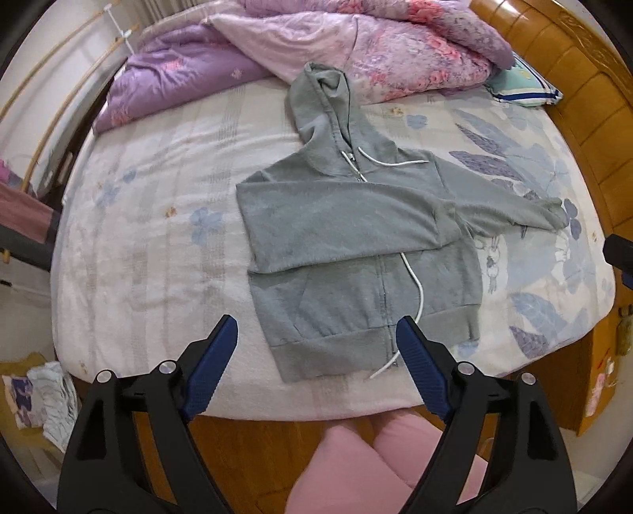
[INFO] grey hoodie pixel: (356, 253)
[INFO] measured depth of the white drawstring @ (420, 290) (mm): 412
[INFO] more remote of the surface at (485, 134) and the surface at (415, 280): surface at (485, 134)
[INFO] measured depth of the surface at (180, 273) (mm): 446
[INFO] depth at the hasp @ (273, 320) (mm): not in frame
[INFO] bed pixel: (150, 245)
